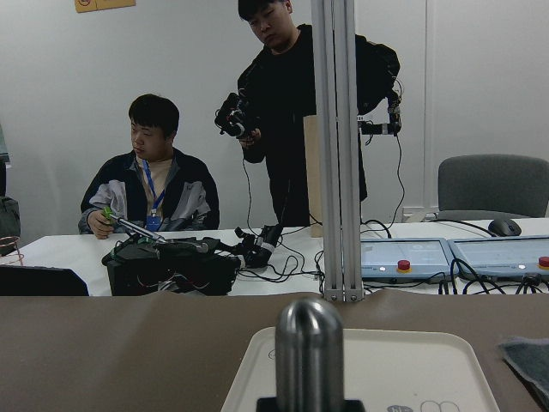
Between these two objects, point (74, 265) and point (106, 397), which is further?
point (74, 265)

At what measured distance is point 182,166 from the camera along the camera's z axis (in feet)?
5.951

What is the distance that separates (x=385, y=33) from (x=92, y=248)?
2013 millimetres

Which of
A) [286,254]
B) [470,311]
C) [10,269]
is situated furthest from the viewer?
[286,254]

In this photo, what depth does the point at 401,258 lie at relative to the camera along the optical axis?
1024mm

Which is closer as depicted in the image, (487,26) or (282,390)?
(282,390)

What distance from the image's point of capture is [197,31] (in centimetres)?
251.8

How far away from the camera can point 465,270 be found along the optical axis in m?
0.943

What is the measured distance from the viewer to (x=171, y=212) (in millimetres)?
1729

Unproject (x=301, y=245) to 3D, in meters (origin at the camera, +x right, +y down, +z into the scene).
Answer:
(0.083, 0.131, 1.264)

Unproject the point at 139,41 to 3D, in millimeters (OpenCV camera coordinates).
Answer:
(-880, -1055, 2563)

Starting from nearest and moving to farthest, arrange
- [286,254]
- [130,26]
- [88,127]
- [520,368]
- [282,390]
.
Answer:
[282,390]
[520,368]
[286,254]
[130,26]
[88,127]

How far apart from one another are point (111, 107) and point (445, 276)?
2463 mm

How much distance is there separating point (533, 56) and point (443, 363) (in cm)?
247.3

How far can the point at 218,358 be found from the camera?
57.7cm

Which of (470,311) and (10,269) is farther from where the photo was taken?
(10,269)

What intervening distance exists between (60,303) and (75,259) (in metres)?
0.566

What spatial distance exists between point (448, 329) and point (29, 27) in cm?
304.9

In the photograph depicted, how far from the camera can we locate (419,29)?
2.350 metres

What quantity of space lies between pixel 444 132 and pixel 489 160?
0.797 m

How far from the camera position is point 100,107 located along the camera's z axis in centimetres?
269.8

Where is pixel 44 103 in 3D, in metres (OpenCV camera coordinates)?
(-1.588, -0.696, 2.716)

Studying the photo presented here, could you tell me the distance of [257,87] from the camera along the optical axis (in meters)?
1.544
